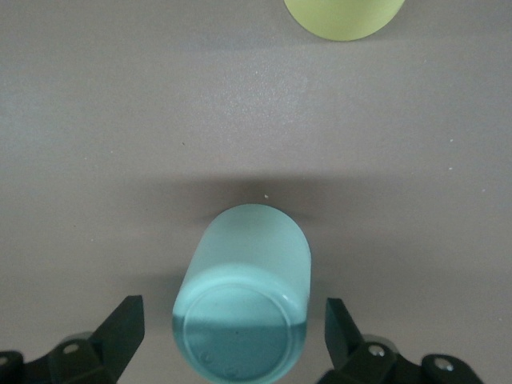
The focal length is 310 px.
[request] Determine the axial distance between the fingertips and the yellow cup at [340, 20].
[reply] 0.014 m.
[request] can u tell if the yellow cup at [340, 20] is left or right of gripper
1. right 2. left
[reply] 1.
